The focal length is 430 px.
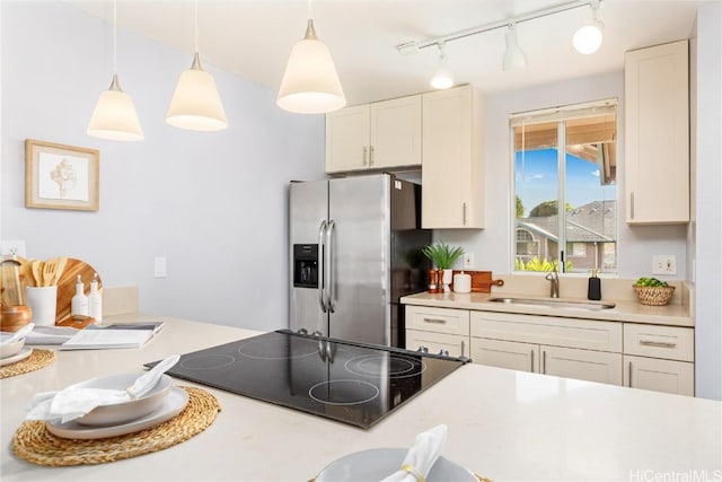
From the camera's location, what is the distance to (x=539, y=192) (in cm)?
318

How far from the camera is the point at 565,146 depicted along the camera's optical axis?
3.11 m

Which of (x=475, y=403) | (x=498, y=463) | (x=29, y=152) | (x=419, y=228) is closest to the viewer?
(x=498, y=463)

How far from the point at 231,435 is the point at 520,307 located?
6.70 ft

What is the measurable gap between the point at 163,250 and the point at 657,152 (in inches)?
111

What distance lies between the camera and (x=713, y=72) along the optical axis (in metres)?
1.98

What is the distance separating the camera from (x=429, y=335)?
2777 mm

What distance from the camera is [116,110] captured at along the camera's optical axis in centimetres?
155

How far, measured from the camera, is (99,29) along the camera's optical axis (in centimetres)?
211

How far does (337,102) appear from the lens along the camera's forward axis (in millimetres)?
1310

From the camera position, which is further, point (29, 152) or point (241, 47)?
point (241, 47)

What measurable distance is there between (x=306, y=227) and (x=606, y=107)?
2.23 m

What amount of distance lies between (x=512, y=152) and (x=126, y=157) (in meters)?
2.60

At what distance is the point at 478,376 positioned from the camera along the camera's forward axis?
1135 mm

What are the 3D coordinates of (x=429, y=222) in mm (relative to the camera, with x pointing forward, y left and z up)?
(3186, -510, 135)

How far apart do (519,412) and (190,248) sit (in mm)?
2152

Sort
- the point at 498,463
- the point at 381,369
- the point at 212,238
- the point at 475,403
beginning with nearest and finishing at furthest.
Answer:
the point at 498,463, the point at 475,403, the point at 381,369, the point at 212,238

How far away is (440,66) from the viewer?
2.34 m

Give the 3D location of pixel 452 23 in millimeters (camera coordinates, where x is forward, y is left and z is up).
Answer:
(2178, -470, 1112)

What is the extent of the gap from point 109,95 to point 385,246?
1776 millimetres

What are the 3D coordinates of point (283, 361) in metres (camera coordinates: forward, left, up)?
(1.28, 0.23, -0.36)

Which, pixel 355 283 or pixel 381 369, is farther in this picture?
pixel 355 283

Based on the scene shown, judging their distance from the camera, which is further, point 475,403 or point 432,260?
point 432,260
